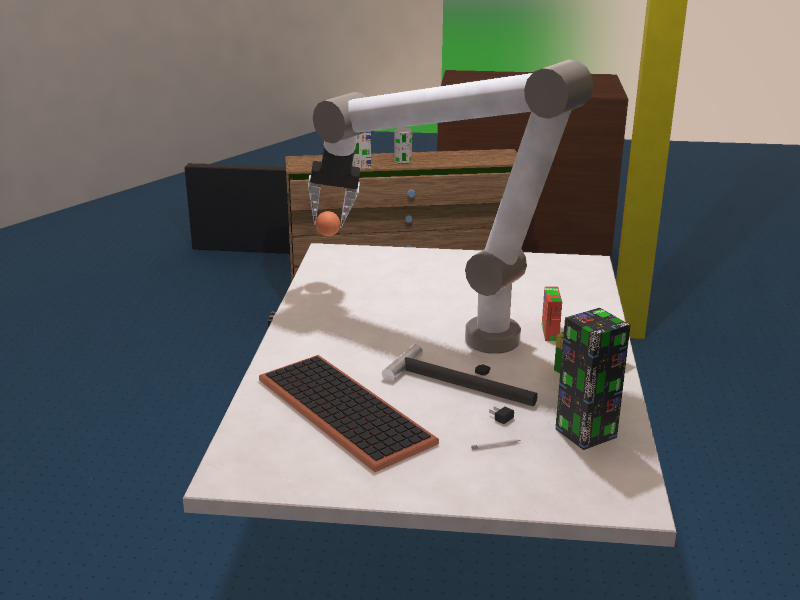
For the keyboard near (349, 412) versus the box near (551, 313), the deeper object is the box.
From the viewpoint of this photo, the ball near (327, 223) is 6.7 ft away.
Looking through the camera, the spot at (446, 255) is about 7.5 ft away.
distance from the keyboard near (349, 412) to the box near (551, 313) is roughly 1.6 ft
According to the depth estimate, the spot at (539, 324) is 6.4 ft from the camera.
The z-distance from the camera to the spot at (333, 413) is 5.3 ft.
